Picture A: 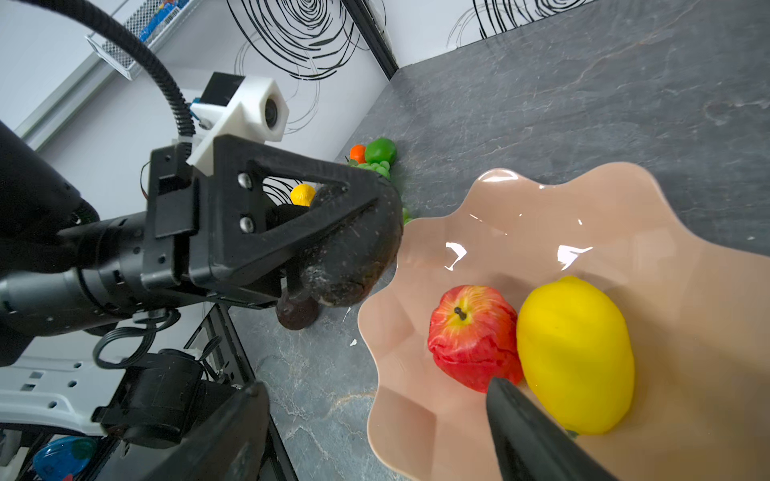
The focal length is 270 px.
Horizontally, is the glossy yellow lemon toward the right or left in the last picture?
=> right
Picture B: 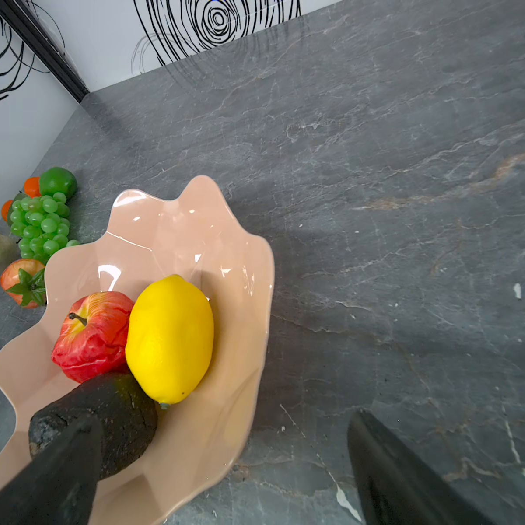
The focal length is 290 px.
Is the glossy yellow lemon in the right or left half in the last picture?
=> left
